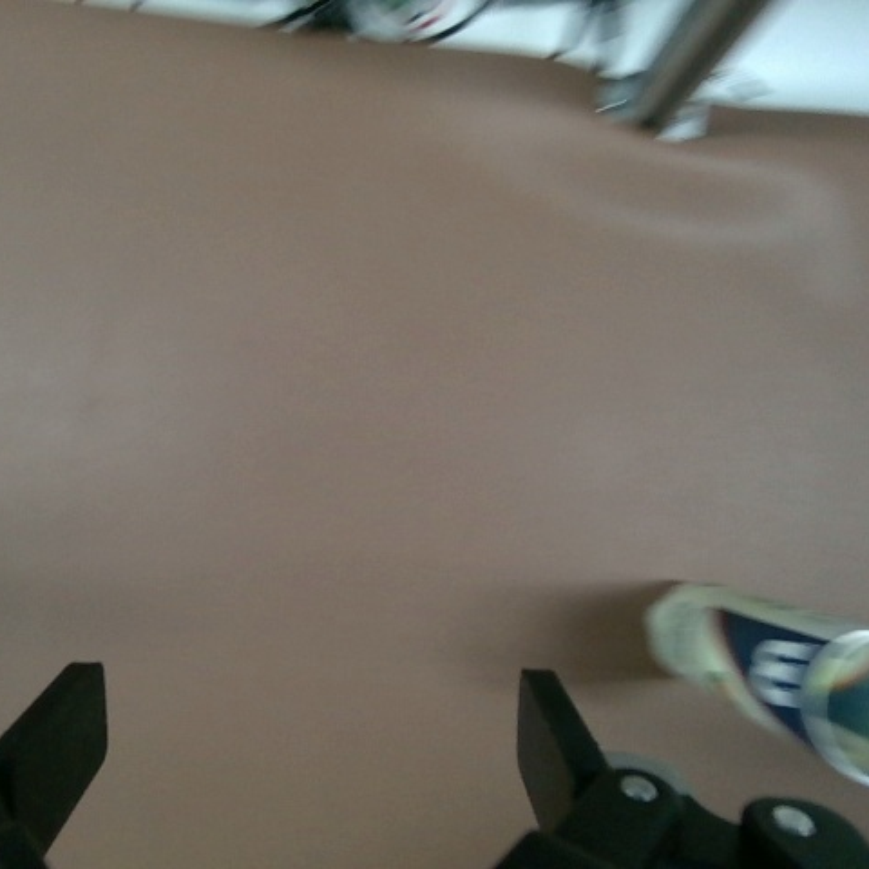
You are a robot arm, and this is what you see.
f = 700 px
**how much further forward from fingertips to the can located at column 811, row 696
[inches] No need to be exact. Write numbers in words.**
Seven inches.

**In which direction and by how much should the end effector translate sideways to align with the can located at column 811, row 696, in inches? No need to be exact. Write numbers in words.**
Right: nine inches.

